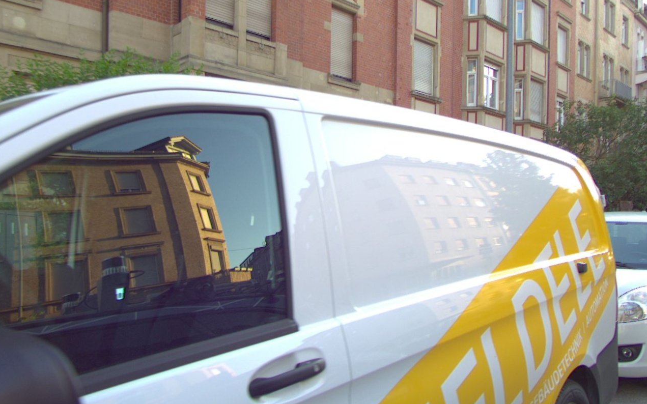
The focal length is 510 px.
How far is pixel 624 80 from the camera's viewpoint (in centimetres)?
3233

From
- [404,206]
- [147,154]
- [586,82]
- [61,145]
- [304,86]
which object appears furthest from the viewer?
[586,82]

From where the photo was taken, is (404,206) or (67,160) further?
(404,206)

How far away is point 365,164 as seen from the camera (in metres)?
1.67

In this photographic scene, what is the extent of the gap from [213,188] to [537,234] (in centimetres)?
173

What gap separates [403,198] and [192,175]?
0.79m

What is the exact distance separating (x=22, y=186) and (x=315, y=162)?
2.62ft

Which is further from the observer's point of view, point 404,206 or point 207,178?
point 404,206

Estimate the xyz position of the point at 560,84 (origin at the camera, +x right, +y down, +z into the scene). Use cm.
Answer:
(1228, -588, 2772)

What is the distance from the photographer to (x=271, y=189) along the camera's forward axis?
1337 mm

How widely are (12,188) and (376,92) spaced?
1.14 meters

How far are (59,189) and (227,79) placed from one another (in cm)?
66

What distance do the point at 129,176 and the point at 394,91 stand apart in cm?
93

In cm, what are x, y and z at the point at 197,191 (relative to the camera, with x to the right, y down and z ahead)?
(-30, -2, 117)

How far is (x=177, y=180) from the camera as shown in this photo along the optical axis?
1166 millimetres

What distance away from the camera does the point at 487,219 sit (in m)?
2.13

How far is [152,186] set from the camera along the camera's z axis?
43.6 inches

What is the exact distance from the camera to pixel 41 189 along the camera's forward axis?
986 millimetres

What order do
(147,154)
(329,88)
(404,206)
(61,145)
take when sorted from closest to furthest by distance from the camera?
(61,145) < (147,154) < (329,88) < (404,206)

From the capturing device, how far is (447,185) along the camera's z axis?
190 centimetres

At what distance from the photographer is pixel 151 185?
125 centimetres

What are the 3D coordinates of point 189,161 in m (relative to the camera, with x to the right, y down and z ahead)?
(-0.31, -0.09, 1.15)

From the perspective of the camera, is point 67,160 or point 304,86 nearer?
point 67,160
